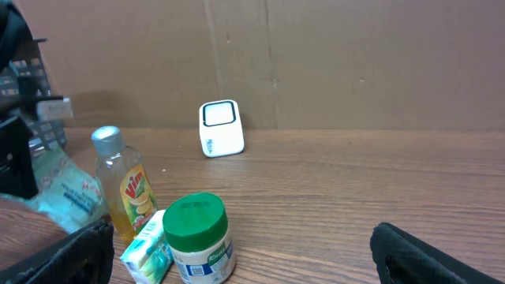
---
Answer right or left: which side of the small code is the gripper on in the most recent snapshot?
right
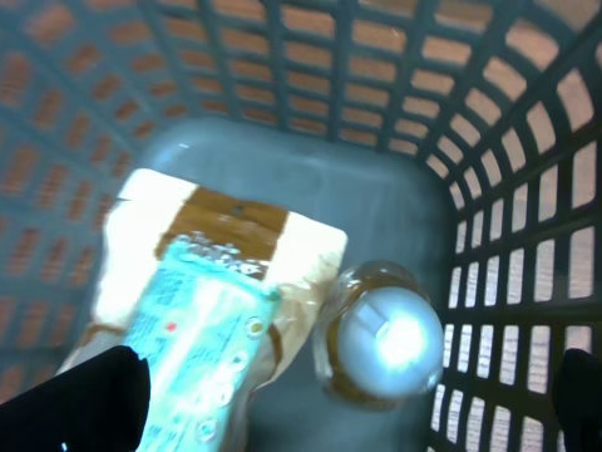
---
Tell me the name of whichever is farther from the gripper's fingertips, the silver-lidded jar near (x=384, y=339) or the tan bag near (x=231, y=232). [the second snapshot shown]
tan bag
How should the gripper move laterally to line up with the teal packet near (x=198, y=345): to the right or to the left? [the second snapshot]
left
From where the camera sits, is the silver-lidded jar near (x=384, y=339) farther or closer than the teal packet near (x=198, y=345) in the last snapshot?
closer
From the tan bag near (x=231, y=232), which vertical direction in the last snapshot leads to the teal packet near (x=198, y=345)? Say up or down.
down
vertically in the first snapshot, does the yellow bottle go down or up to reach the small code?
down
